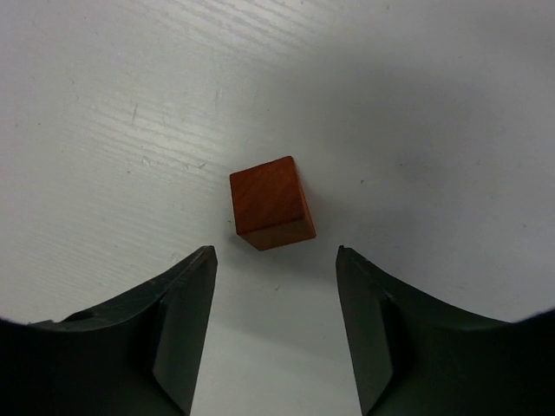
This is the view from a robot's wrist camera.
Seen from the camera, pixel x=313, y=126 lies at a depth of 6 inches.
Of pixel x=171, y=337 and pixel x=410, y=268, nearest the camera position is pixel x=171, y=337.
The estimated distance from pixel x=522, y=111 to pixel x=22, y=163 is 8 inches.
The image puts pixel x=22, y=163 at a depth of 6 inches.
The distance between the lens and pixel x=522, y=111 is 5 inches.
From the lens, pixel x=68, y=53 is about 5 inches away.
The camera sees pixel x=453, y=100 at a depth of 5 inches.
